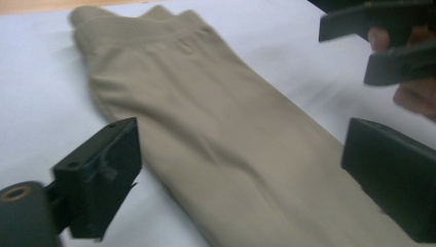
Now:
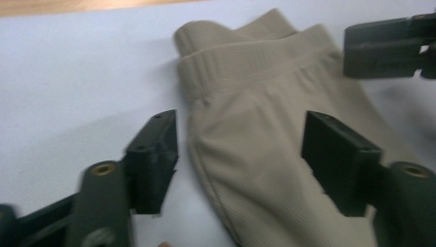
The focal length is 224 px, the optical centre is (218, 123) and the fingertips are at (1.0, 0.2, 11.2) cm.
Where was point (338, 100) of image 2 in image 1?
[216, 58]
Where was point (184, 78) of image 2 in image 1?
[78, 42]
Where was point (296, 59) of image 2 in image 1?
[174, 32]
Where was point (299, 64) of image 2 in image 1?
[177, 35]
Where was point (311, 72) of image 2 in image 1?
[187, 40]
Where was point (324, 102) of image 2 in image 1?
[203, 59]
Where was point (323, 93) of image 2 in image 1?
[199, 53]
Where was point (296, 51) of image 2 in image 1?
[173, 28]
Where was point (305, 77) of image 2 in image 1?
[183, 44]
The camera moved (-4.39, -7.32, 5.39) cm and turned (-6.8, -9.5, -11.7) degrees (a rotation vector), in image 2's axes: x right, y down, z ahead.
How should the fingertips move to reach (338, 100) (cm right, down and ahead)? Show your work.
Same point in image 1: (216, 58)
Lens distortion: small
With the camera's turn undone = (216, 58) rotated by (6.8, 9.5, 11.7) degrees = (271, 32)
Shift in y = 32 - 100 = -68 px
Pixels from centre = 32 - 123 = -91 px
Depth = (focal length * move down - pixels from centre * move ahead) / shift = (224 * (-7.32) - (-91) * 5.39) / (-68) = (-1639.68 - (-490.49)) / (-68) = -1149.19 / (-68) = 16.9 cm
Right of the camera ≈ 9.2 cm
Down from the camera ≈ -1.8 cm
Offset = (right, down, depth) - fingertips = (9.2, -1.8, 16.9) - (1.0, 0.2, 11.2) = (8.2, -2.0, 5.7) cm
If I closed now, would that point be between the fingertips? no
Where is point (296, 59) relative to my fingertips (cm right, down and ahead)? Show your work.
Same point in image 1: (174, 32)
Lens distortion: small
With the camera's turn undone = (174, 32) rotated by (6.8, 9.5, 11.7) degrees = (233, -3)
Shift in x = 233 - 296 = -63 px
Pixels from centre = 233 - 218 = 15 px
Depth = (focal length * move right - pixels from centre * move ahead) / shift = (224 * (-4.39) - 15 * 5.39) / (-63) = (-983.36 - 80.85) / (-63) = -1064.21 / (-63) = 16.9 cm
Right of the camera = (x - centre x) * depth / focal length = (296 - 218) * 16.9 / 224 = 5.9 cm
Down from the camera = (y - centre y) * depth / focal length = (59 - 123) * 16.9 / 224 = -4.8 cm
Offset = (right, down, depth) - fingertips = (5.9, -4.8, 16.9) - (1.0, 0.2, 11.2) = (4.9, -5.0, 5.7) cm
If I closed now, would that point be between the fingertips? no
